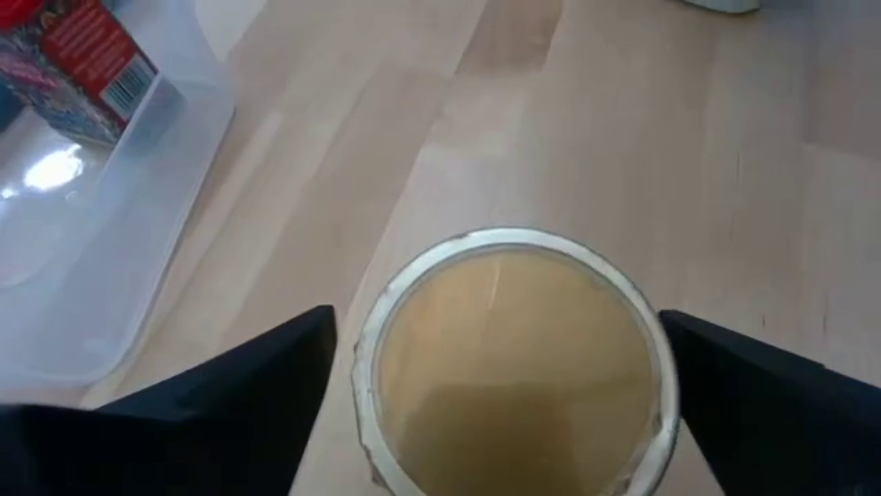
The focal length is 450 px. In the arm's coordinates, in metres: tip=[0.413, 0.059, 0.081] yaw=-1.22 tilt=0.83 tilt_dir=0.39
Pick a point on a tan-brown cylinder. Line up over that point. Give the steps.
Tan-brown cylinder: pixel (510, 365)
Where the gripper would land: (485, 330)
Gap right in the image ≈ 0.003 m
Gap up in the image ≈ -0.014 m
Image right, in the arm's axes = (cos(yaw), sin(yaw)) = (cos(-1.22), sin(-1.22)) = (0.344, -0.939)
Image up, in the arm's axes = (-sin(yaw), cos(yaw)) = (0.939, 0.344)
Move = gap right × image right + gap up × image up = 0.003 × (0.344, -0.939) + (-0.014) × (0.939, 0.344) = (-0.012, -0.008) m
Target = tip + move = (0.413, 0.059) + (-0.012, -0.008) = (0.401, 0.051) m
Distance to move = √((-0.012)² + (-0.008)²) = 0.014 m
Already lined up (within 0.02 m)? 0.014 < 0.02, so yes
